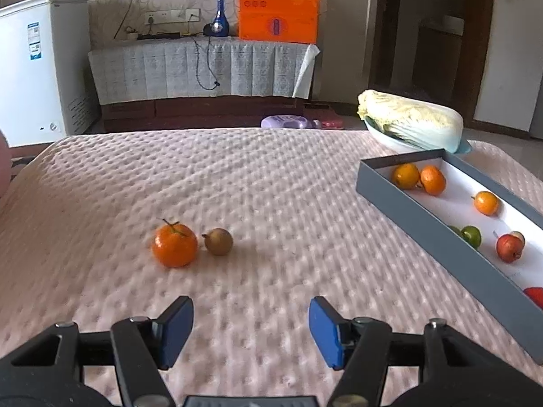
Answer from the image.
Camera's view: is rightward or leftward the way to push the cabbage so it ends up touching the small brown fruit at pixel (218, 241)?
leftward
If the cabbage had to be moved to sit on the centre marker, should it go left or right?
left
